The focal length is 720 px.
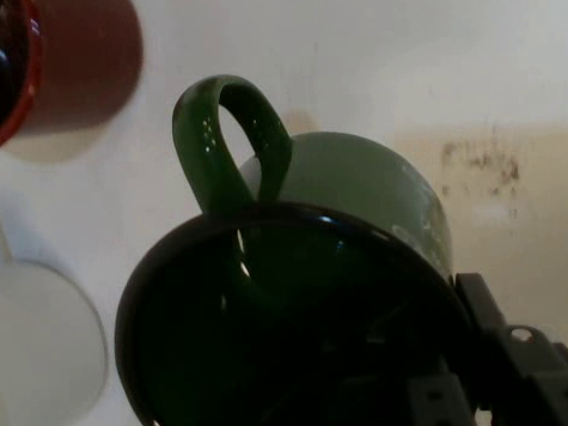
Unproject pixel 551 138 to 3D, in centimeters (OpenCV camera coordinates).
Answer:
(11.6, -3.2, 30.8)

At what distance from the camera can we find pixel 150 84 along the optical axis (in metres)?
0.368

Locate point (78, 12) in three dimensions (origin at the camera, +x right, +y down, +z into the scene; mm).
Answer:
(-87, -85, 312)

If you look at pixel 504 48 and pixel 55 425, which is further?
pixel 55 425

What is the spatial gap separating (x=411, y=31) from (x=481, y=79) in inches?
1.48

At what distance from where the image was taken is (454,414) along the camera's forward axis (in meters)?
0.105

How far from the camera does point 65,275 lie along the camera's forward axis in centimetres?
40.6

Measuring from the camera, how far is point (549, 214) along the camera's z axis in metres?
0.314

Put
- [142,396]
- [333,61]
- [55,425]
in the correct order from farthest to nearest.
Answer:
[55,425]
[333,61]
[142,396]

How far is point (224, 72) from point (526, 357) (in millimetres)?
254

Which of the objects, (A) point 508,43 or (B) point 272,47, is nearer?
(A) point 508,43

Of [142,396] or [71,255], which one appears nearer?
[142,396]

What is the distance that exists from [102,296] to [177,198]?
0.073 m

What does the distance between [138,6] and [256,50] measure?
6.7 centimetres

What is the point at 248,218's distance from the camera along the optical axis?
150 mm

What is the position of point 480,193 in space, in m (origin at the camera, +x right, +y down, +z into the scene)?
(0.088, -0.009, 0.322)

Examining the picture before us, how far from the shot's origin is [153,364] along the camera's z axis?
0.186m

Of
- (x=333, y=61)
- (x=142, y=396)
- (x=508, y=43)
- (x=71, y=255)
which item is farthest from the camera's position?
(x=71, y=255)

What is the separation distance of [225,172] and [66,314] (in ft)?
0.842

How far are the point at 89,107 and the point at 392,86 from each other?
14.0 centimetres

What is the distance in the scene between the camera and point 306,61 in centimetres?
33.8

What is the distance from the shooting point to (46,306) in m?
0.377

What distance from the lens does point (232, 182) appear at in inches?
6.17
